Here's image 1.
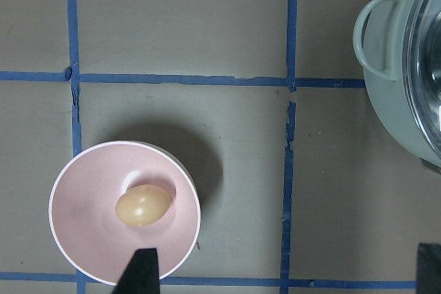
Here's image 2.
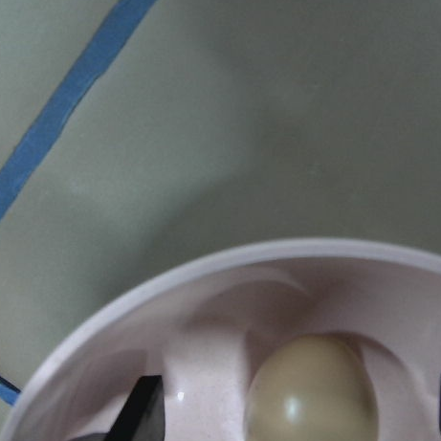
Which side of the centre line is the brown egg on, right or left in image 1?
Left.
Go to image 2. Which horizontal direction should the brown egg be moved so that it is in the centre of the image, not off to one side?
Left.
